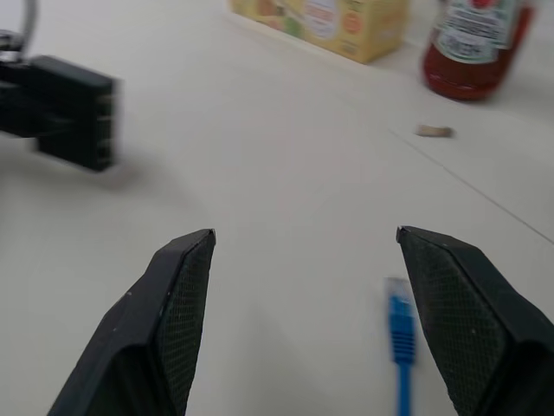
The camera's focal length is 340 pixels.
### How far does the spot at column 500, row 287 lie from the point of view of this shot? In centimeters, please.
~6.5 cm

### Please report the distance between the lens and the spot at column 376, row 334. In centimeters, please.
~15.5 cm

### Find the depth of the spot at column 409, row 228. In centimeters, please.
~10.0 cm

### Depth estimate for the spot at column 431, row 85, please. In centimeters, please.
~30.7 cm

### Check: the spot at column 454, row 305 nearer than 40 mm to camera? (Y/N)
N

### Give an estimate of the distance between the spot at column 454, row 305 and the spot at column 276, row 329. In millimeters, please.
~83 mm

